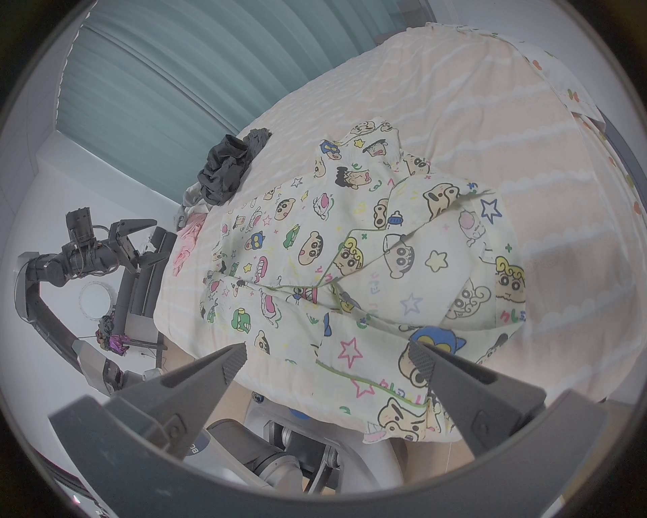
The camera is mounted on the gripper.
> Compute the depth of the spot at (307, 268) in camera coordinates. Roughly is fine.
25 centimetres
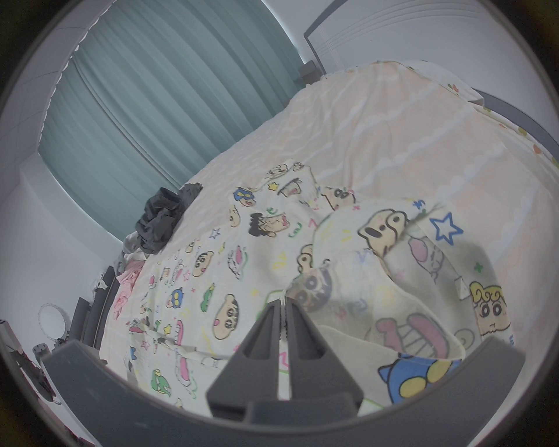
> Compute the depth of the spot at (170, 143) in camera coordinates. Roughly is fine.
115 centimetres
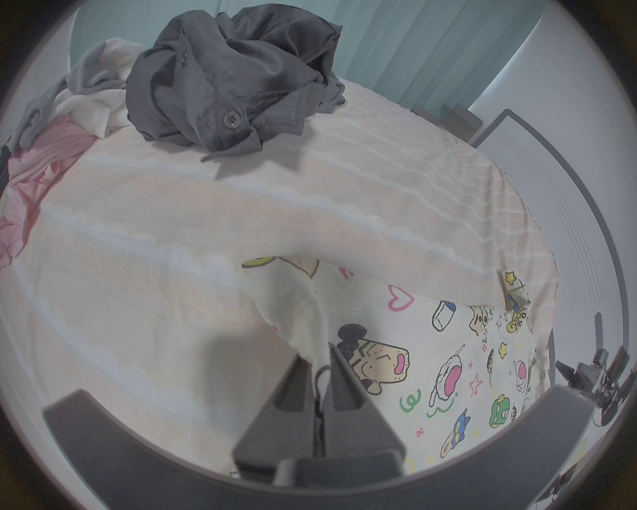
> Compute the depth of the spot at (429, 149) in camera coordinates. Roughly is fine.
38 centimetres
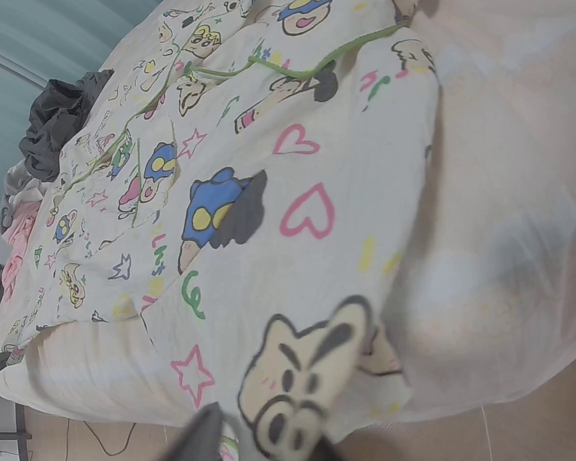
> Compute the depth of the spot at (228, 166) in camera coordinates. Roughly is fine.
12 centimetres
